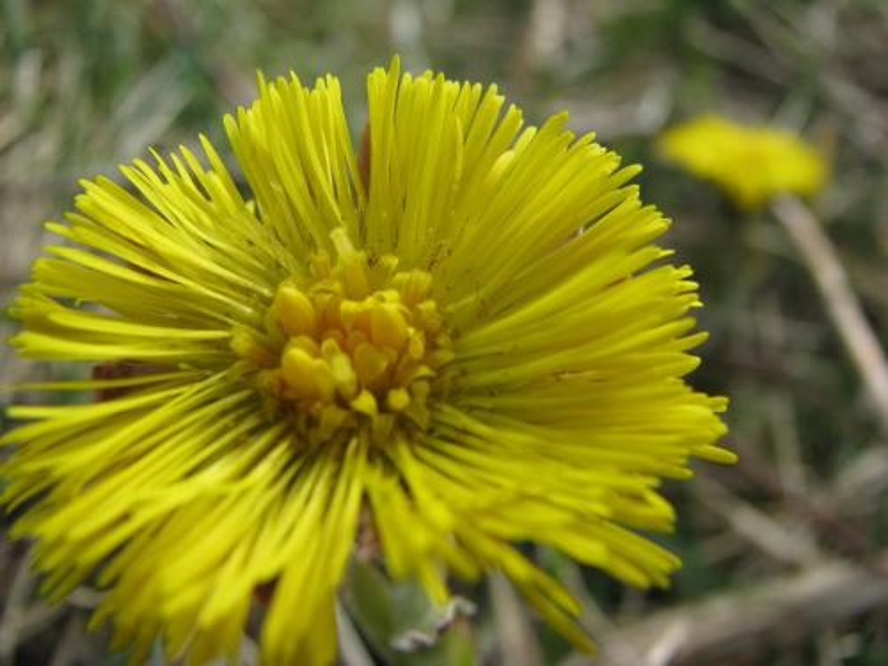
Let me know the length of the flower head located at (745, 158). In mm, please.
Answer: Tip to tip, the flower head located at (745, 158) measures about 26 mm.
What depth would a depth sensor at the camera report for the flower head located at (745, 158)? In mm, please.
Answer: The distance between the lens and the flower head located at (745, 158) is 196 mm.
